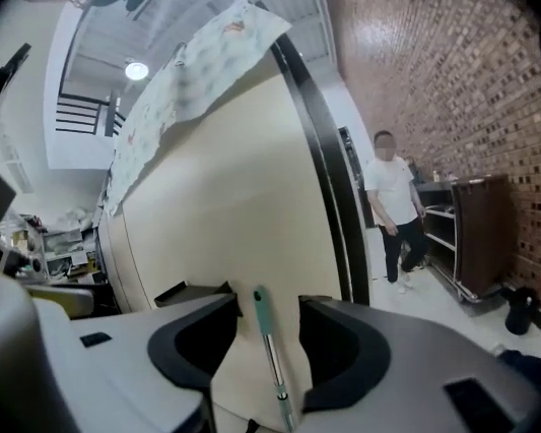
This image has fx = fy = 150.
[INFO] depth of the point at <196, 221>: 32.7 cm.
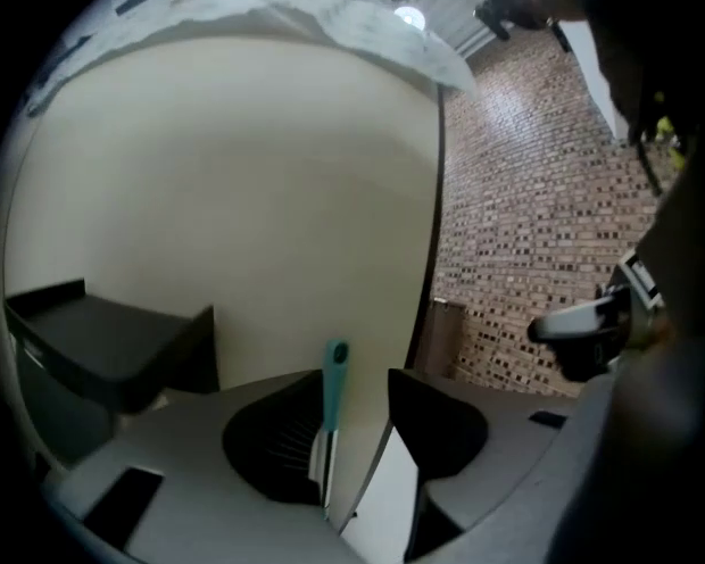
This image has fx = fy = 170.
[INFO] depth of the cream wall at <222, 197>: 12.1 cm.
